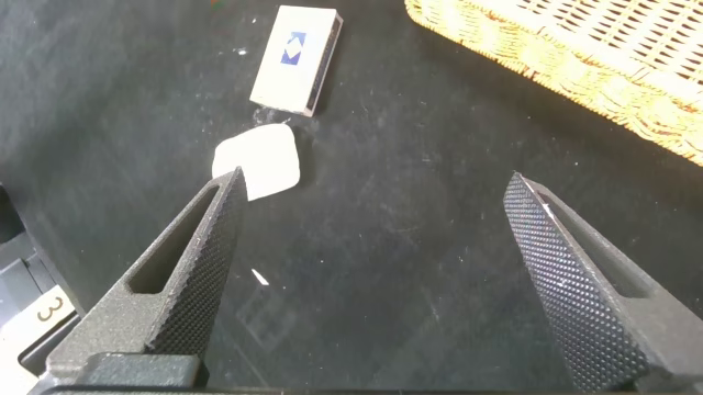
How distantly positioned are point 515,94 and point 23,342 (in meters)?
0.64

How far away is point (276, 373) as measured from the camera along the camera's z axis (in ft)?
1.02

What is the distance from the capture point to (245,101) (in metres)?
0.37

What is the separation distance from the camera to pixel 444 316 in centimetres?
26.6

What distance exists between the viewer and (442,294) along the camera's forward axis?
268 mm

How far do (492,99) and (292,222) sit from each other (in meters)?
0.20

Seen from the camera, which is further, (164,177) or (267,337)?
(164,177)

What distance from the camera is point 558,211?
9.6cm

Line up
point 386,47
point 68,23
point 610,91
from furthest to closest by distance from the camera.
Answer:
1. point 68,23
2. point 386,47
3. point 610,91

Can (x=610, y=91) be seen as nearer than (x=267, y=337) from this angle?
Yes

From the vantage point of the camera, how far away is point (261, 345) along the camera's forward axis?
321 millimetres

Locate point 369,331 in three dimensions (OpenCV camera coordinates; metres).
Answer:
(0.017, 0.105, 0.285)

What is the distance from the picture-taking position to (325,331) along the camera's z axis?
30.0 cm

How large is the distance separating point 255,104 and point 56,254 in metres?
0.33

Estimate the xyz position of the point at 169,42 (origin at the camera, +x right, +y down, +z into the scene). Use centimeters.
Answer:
(-21.4, -18.9, 42.2)

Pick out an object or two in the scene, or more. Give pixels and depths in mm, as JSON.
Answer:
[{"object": "box", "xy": [294, 58], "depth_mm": 329}]

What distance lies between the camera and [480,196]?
0.879 feet

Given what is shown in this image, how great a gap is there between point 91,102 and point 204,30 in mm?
193
